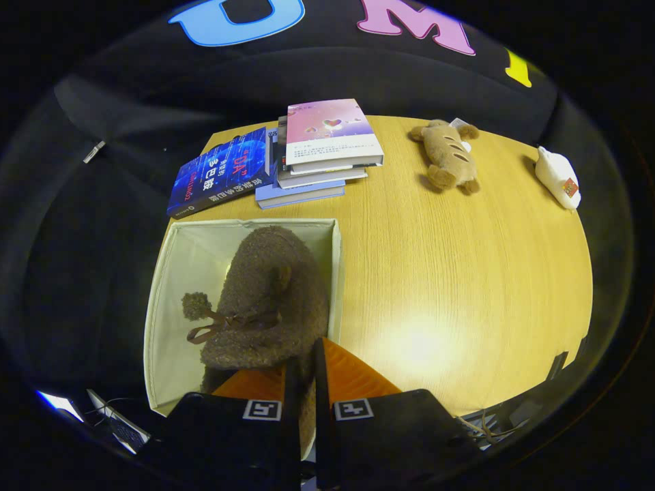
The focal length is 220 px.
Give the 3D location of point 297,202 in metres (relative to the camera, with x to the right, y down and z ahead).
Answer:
(-0.056, -0.096, 0.421)

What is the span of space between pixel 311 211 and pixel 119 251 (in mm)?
750

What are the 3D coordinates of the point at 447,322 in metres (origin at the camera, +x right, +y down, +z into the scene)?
(0.193, 0.135, 0.298)

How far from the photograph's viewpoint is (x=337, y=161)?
1.136 feet

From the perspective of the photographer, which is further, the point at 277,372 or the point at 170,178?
the point at 170,178

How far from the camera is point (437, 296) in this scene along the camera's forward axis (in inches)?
12.57

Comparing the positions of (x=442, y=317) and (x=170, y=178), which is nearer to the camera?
(x=442, y=317)

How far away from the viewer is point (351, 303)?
0.339 meters

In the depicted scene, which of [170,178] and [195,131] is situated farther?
[170,178]

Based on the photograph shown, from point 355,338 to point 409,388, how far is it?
136mm

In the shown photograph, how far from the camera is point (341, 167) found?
1.176ft

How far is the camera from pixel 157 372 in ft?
0.561

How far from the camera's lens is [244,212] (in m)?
0.429

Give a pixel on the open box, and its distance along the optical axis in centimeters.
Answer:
(166, 286), 22.0 centimeters

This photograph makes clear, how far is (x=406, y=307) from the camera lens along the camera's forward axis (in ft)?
1.058

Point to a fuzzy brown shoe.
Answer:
(265,301)

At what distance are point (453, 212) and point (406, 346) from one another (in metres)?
0.283

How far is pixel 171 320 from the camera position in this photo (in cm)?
21.8

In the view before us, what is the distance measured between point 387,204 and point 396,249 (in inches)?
4.07
